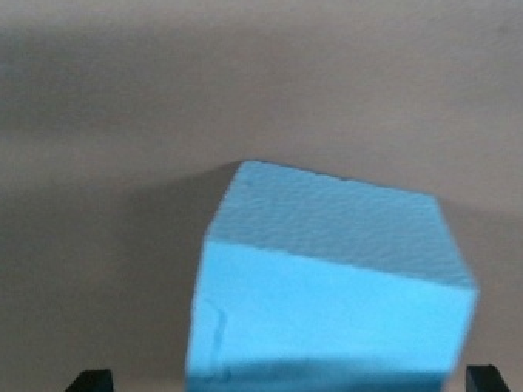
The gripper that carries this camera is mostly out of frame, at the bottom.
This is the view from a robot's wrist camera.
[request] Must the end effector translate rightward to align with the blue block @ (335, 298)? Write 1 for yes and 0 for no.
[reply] 1
